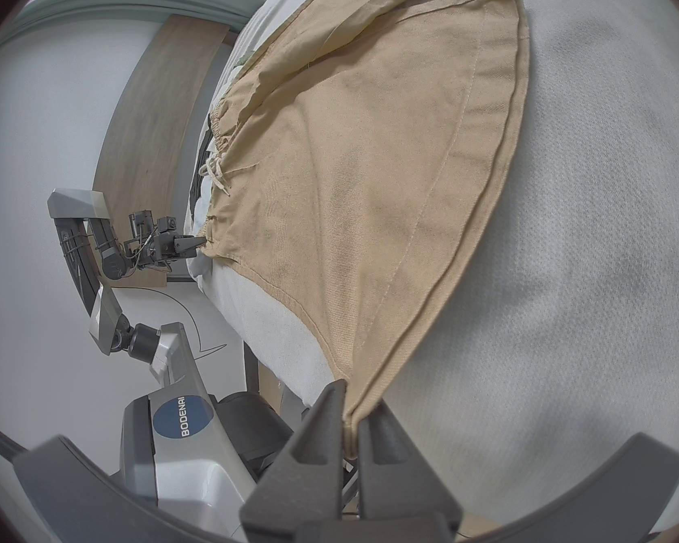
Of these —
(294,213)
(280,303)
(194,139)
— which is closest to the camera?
(294,213)

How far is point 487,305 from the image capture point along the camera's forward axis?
0.253ft

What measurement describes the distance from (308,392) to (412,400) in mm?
109

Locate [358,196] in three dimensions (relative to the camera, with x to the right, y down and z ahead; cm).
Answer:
(1.1, -4.6, 12.3)

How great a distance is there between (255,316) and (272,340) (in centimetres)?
5.0

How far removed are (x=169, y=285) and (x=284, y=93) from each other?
1106 mm

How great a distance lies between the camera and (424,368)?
0.321 ft

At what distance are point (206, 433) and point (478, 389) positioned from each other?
0.25 m

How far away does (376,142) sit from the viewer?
117 mm

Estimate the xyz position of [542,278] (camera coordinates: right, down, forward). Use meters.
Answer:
(0.078, 0.003, 0.060)

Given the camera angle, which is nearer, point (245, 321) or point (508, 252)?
point (508, 252)

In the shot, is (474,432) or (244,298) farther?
(244,298)

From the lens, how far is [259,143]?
9.07 inches

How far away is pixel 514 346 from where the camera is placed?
0.222ft

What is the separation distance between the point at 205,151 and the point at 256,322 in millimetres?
514

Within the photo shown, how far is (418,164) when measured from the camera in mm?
97

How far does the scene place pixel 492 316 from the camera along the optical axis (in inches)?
2.97

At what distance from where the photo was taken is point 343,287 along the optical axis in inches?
5.11

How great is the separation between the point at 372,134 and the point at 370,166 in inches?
0.94

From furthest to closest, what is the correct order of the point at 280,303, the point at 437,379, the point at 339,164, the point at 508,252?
the point at 280,303 > the point at 339,164 > the point at 437,379 > the point at 508,252

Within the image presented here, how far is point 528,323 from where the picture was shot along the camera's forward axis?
64 mm

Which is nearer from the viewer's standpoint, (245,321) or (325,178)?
(325,178)

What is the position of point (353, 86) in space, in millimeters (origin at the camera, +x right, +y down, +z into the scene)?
(10, -141, 128)
